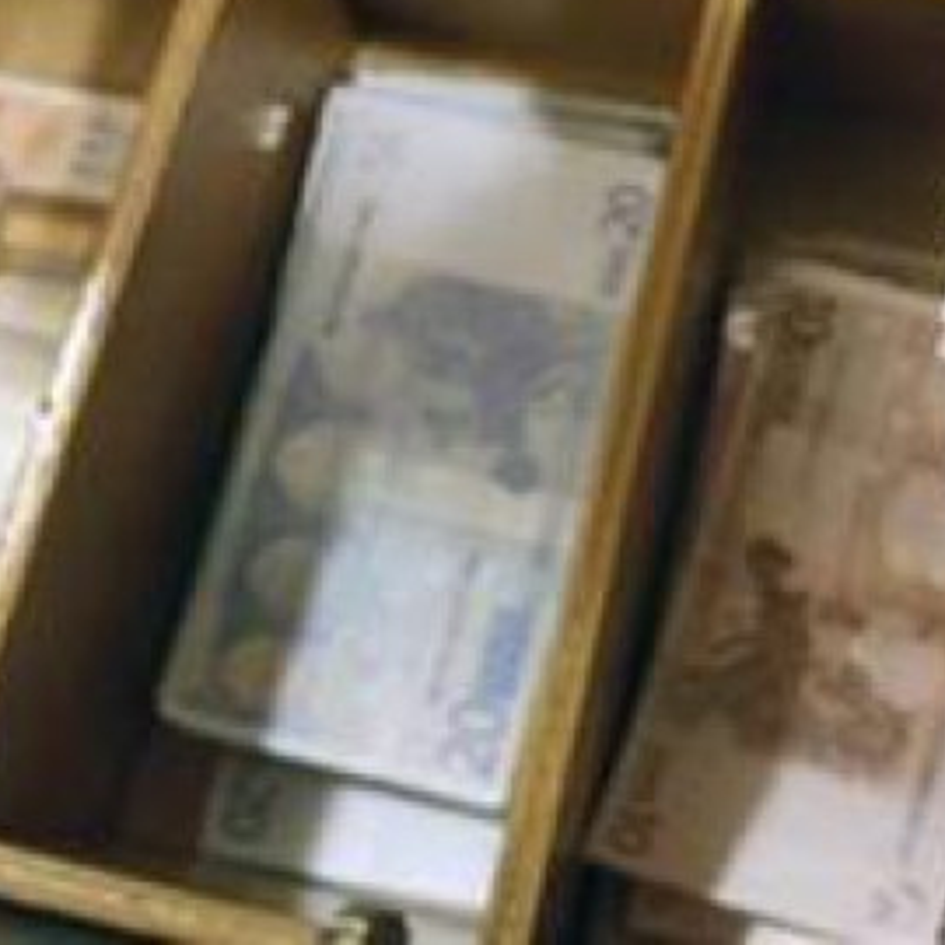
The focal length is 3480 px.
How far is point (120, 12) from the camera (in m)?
0.593
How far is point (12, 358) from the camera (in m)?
0.560
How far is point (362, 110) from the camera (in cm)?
56.9
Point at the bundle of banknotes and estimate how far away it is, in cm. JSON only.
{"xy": [411, 474], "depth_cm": 55.1}
